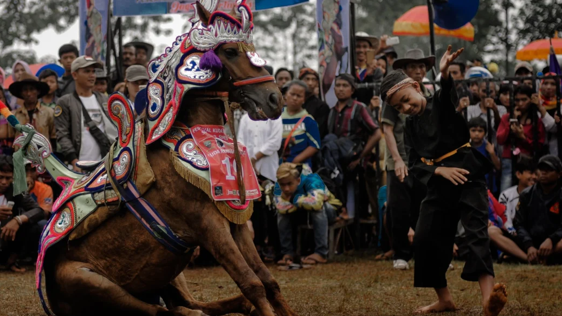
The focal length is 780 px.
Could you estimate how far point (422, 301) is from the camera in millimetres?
6735

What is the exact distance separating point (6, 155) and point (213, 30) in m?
5.59

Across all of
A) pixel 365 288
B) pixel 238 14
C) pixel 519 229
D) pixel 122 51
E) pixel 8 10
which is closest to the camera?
pixel 238 14

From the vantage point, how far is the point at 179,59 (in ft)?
17.5

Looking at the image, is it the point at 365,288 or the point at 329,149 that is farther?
the point at 329,149

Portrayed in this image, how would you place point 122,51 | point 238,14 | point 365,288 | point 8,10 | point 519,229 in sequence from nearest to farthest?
1. point 238,14
2. point 365,288
3. point 519,229
4. point 122,51
5. point 8,10

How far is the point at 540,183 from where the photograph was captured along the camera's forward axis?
9323mm

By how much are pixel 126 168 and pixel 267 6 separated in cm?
602

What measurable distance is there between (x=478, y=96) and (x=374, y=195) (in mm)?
1991

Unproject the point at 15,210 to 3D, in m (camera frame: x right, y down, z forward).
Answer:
(-3.21, 0.63, 9.54)

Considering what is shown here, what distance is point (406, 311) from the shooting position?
621cm

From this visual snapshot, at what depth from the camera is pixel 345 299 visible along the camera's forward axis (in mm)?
6746

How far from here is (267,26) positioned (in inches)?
1452

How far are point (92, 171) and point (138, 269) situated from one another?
93cm

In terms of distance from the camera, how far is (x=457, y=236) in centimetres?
939

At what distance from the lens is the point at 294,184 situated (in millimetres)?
9536

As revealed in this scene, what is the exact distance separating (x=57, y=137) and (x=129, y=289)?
418cm

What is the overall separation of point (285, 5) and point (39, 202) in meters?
4.21

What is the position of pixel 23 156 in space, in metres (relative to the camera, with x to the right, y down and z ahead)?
(-1.93, -0.01, 5.90)

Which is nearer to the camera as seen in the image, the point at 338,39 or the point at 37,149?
the point at 37,149

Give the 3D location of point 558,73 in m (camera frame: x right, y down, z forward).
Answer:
(4.05, -1.23, 11.34)

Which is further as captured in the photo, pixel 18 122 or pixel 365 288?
pixel 365 288

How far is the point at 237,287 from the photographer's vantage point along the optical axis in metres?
7.80
